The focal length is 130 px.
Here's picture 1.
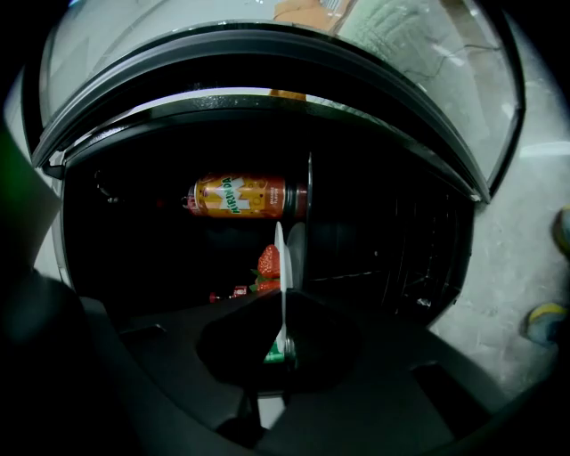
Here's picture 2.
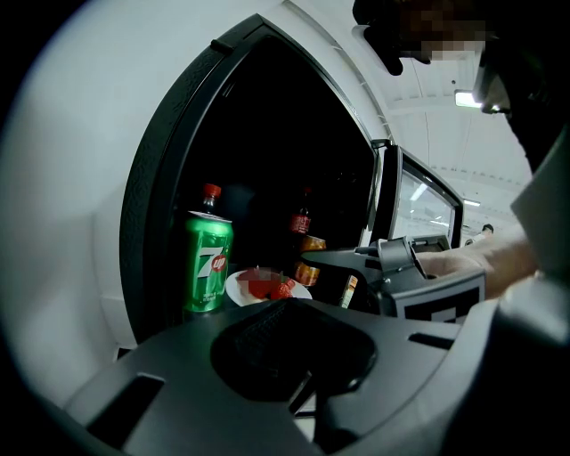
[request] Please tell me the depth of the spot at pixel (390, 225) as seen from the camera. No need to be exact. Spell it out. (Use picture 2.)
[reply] nine inches
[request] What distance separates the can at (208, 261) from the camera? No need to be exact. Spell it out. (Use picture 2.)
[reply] five inches
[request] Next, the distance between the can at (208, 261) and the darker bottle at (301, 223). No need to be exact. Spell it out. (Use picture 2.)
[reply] ten inches
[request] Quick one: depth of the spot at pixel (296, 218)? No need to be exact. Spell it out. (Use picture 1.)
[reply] seven inches
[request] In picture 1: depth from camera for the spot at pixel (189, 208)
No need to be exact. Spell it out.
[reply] eight inches
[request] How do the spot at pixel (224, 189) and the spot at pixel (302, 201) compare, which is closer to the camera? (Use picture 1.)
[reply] the spot at pixel (224, 189)
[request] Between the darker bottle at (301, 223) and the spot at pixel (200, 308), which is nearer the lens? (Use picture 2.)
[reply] the spot at pixel (200, 308)
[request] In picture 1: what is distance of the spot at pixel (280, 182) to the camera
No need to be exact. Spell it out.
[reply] six inches
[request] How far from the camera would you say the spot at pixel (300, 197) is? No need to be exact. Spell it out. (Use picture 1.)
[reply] seven inches
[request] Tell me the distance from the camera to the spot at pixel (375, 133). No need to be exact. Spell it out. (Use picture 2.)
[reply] fifty-one inches
